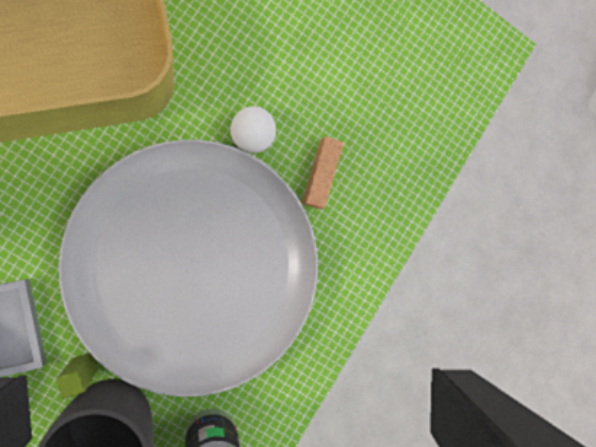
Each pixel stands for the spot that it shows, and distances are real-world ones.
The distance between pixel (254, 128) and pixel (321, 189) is 8.9 cm.
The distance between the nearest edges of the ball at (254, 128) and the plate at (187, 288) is 0.5 cm.
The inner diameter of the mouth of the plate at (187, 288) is 22.9 cm.
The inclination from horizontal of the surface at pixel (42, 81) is 0 deg.
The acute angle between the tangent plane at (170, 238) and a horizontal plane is 0 deg.
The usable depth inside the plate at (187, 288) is 2.4 cm.
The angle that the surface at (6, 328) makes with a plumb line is 90 deg.
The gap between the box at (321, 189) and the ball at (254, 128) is 4.8 cm.
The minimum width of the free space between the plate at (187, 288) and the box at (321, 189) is 1.0 cm.
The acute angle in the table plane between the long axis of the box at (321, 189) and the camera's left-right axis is 73 deg.
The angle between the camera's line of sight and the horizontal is 77 deg.
